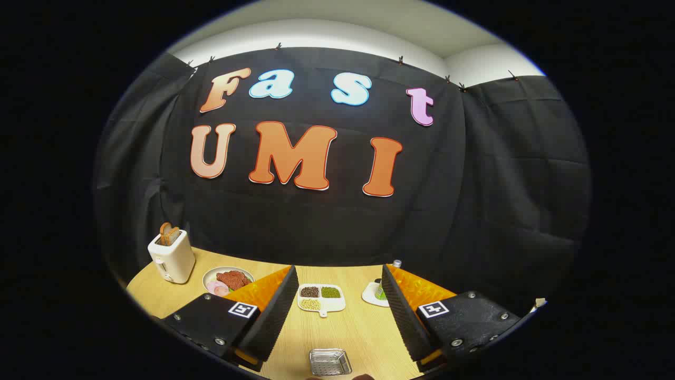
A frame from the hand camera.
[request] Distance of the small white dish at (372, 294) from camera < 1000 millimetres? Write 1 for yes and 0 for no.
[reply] 1
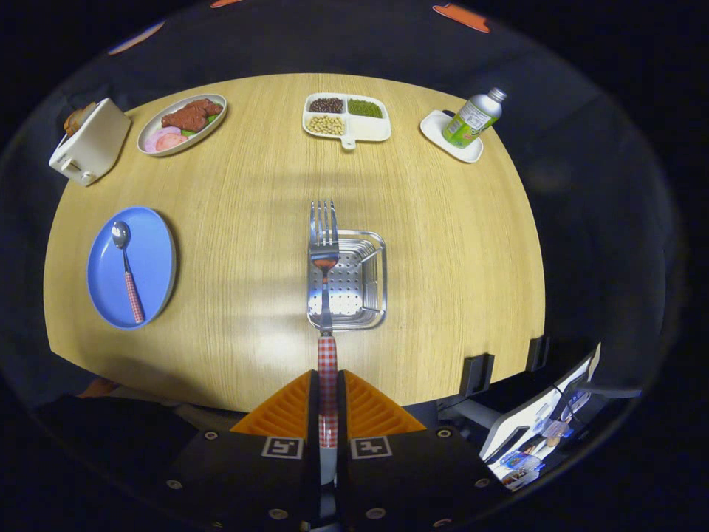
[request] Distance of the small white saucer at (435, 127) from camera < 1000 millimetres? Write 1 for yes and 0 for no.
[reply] 1
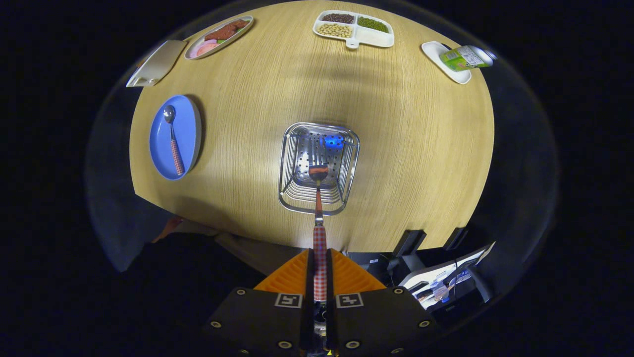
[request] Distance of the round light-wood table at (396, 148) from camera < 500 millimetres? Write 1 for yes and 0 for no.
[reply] 1
